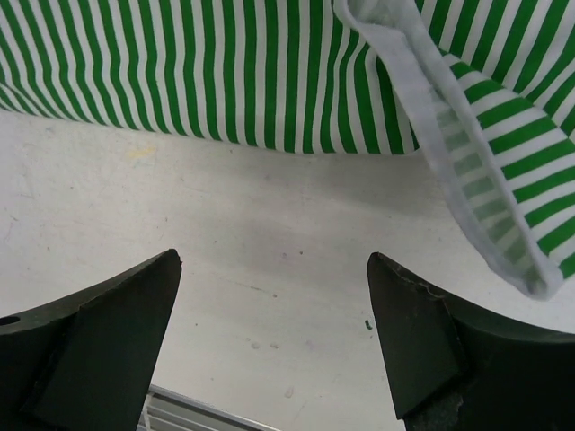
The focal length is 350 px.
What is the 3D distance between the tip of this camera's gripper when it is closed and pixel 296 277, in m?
0.073

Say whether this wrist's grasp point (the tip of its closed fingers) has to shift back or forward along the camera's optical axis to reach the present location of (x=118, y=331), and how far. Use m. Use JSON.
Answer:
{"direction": "back", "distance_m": 0.054}

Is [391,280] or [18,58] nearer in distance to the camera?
[391,280]

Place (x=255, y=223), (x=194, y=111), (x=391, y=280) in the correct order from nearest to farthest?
(x=391, y=280)
(x=194, y=111)
(x=255, y=223)

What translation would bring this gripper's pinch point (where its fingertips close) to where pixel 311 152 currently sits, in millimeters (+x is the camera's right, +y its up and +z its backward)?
(18, 50, -23)

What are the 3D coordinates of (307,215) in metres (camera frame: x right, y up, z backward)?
(0.011, 0.003, -0.196)

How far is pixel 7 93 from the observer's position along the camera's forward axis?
206mm

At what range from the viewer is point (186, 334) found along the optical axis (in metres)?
0.278

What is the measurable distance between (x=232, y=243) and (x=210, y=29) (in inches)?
4.68

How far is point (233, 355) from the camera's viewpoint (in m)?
0.275

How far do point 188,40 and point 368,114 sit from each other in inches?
3.58

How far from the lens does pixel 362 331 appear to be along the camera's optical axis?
8.94 inches

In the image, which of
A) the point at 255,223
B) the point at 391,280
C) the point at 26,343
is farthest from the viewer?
the point at 255,223

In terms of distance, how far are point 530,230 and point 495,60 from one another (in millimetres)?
69

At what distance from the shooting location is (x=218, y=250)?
22.6 cm

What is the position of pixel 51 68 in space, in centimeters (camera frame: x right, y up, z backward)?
(-12.6, 8.1, -18.6)

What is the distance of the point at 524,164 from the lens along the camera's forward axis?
0.382 ft

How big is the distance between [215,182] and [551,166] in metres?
0.155

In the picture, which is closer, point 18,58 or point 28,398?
point 28,398

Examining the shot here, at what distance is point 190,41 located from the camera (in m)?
0.163

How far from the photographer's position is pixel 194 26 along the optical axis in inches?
6.29

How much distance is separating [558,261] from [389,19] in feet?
0.355

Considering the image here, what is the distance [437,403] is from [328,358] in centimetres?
17.6

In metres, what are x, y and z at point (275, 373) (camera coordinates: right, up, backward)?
(-0.010, -0.118, -0.272)

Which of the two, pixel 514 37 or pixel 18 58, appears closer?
pixel 514 37

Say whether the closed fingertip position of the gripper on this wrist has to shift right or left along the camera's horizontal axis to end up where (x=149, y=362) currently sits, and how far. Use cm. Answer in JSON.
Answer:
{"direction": "left", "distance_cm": 4.0}

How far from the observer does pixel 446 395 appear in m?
0.077
